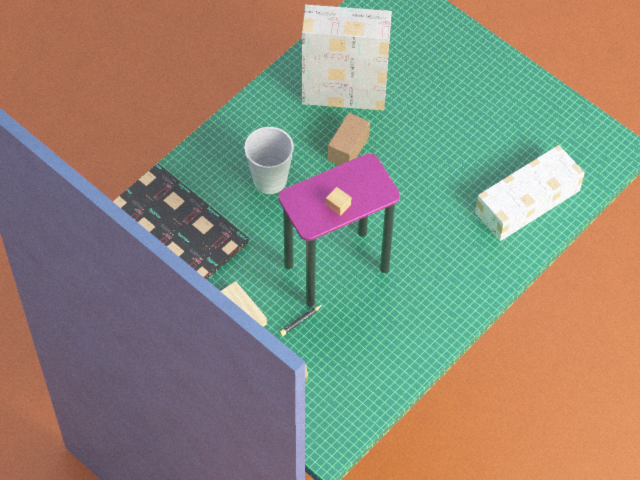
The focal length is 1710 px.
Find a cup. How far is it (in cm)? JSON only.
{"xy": [269, 158], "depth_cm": 316.5}
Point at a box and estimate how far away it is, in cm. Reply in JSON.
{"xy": [345, 56], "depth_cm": 311.5}
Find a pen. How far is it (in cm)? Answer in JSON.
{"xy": [299, 321], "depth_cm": 301.4}
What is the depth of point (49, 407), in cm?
376.9
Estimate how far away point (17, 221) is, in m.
2.795
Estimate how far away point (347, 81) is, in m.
3.182
